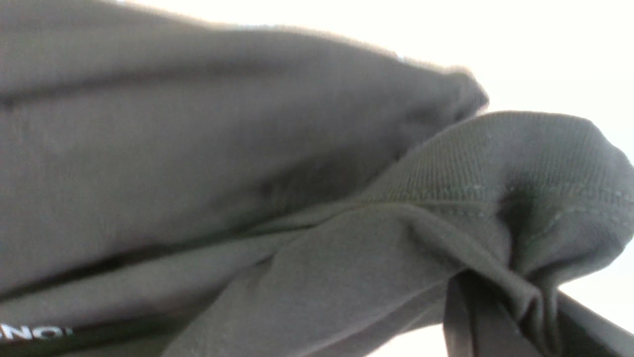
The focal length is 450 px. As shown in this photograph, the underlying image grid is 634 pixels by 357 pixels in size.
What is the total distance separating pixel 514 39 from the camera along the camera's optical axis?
0.184 metres

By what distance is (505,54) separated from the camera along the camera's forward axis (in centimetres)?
18.5

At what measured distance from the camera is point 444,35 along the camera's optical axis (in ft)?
0.579

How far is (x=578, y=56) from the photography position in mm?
193

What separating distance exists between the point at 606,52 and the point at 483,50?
0.196ft

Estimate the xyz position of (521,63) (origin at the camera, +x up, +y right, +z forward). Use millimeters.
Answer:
(51, 81, 188)

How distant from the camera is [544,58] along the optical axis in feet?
0.621

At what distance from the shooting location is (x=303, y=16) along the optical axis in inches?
6.46

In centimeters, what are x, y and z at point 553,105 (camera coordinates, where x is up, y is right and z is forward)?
(3.5, 9.9, 19.6)

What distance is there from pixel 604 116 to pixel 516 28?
0.062m

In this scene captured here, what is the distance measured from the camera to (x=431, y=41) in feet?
0.577

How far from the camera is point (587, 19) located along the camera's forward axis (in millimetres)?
189

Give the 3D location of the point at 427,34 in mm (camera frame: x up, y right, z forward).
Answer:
(59, 39, 175)

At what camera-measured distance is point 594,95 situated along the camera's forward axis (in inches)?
7.86
